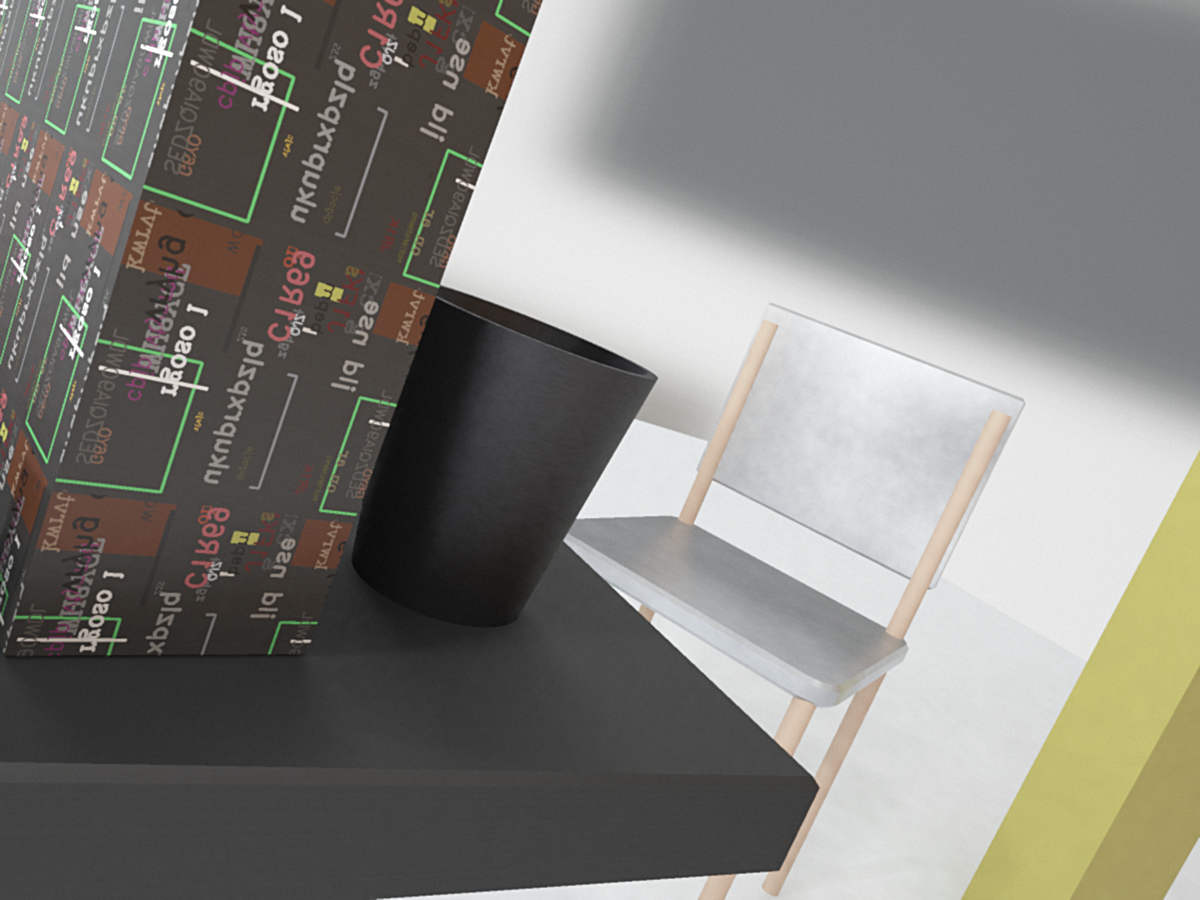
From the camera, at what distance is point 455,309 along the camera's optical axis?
0.721 ft

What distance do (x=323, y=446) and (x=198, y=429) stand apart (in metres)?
0.024

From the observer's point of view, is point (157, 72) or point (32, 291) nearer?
point (157, 72)

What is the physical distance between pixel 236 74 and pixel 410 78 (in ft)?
0.100

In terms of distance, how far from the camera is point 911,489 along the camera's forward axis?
136.8 centimetres

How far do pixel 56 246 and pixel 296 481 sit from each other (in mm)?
63

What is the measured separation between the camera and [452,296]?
0.269m

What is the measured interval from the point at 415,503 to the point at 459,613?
32 mm

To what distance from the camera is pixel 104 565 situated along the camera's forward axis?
0.532 ft

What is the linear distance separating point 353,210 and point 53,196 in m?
0.066

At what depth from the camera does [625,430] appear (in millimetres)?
247

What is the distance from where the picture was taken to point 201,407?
162mm

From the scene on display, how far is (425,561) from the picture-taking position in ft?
0.774

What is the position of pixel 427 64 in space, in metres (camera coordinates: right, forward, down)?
(-0.031, 0.164, -0.069)

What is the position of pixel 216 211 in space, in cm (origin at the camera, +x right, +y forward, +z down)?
(-6.3, 15.1, -3.9)

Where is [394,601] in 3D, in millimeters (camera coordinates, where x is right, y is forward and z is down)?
(-54, 241, 40)

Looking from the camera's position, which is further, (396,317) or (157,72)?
(396,317)

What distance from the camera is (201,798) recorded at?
0.497 ft

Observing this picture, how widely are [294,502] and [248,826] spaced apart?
59mm

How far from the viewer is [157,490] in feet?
0.534

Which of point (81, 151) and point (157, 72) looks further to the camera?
point (81, 151)
